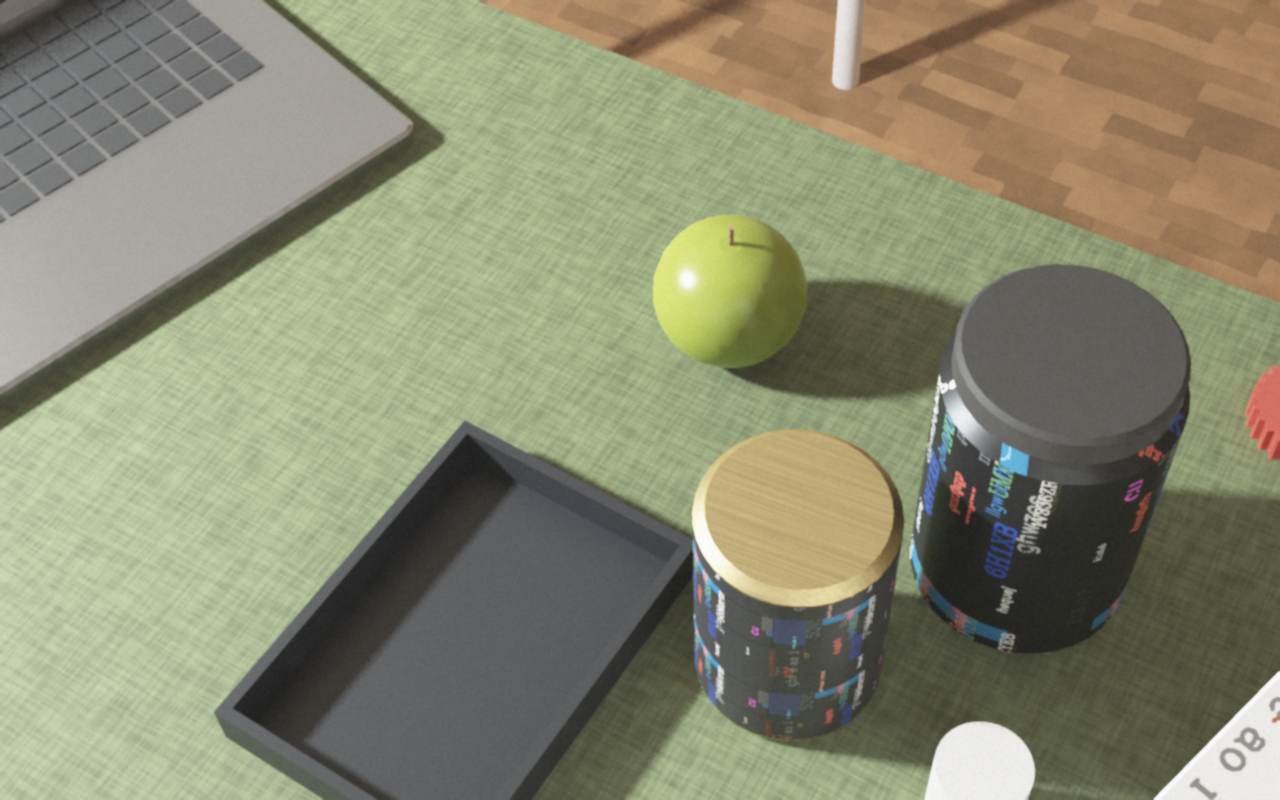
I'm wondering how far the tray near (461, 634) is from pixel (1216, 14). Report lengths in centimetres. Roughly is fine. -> 149 centimetres
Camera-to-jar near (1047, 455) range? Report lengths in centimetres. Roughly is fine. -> 60 centimetres
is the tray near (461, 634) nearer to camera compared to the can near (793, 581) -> No
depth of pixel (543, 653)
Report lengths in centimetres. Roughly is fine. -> 71 centimetres
